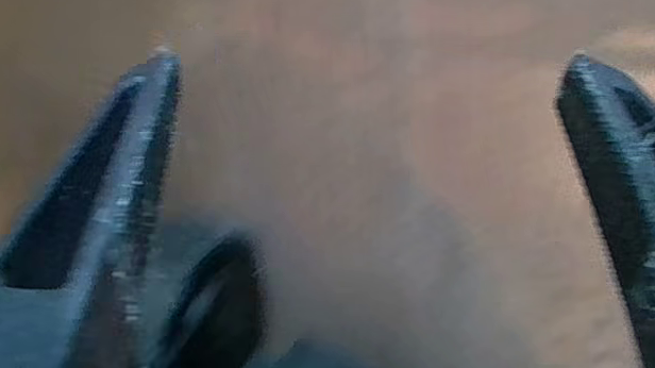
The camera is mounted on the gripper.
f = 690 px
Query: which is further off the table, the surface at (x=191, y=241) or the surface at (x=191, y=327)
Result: The surface at (x=191, y=327) is higher.
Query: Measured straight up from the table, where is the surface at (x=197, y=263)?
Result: It's 2.3 inches up.
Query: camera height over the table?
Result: It's 11.1 inches up.
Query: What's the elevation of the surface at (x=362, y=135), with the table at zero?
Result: It's 0.0 inches up.
